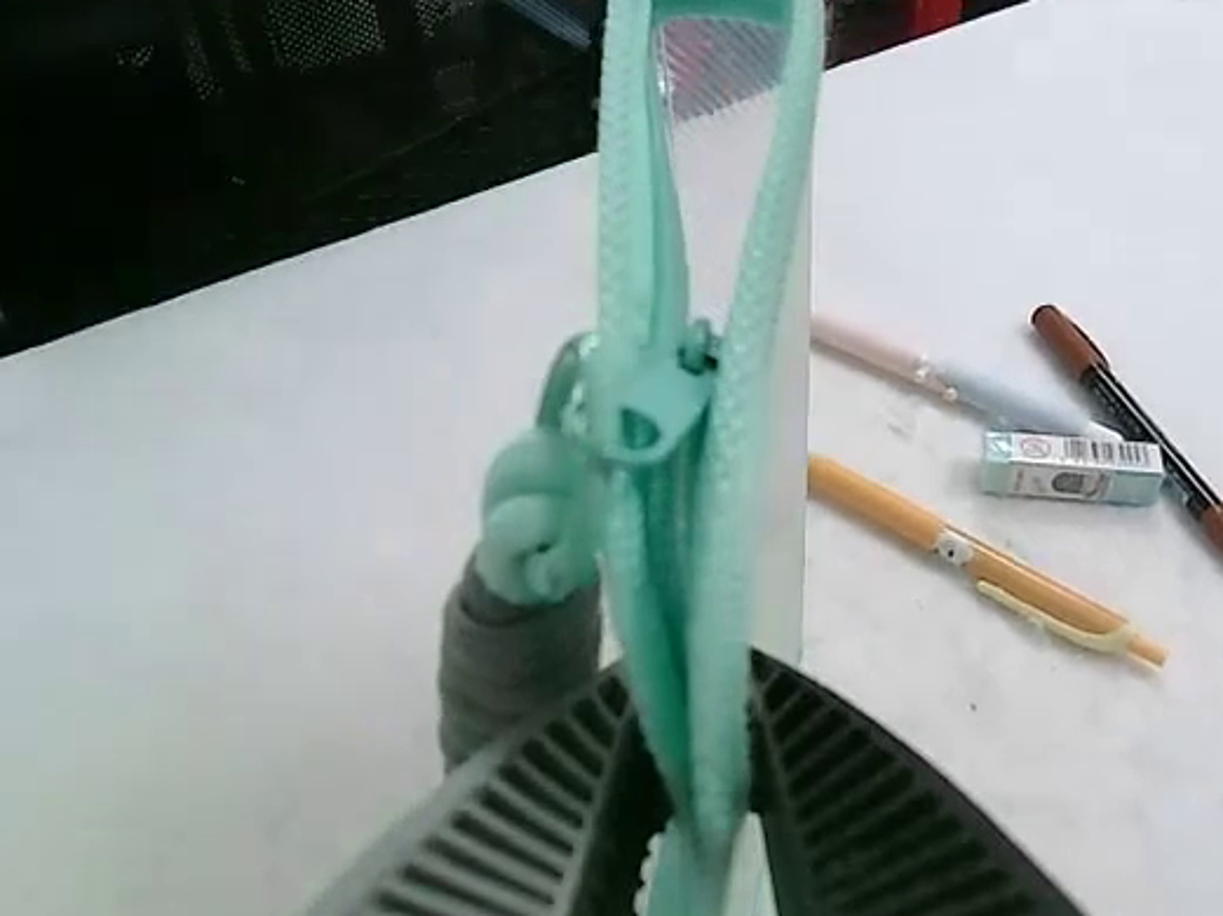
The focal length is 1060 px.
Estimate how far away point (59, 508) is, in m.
0.385
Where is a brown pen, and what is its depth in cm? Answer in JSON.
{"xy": [1062, 334], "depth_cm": 42.5}
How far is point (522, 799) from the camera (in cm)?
9.8
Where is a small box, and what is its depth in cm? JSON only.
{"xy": [1092, 470], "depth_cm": 36.3}
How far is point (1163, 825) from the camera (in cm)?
27.7
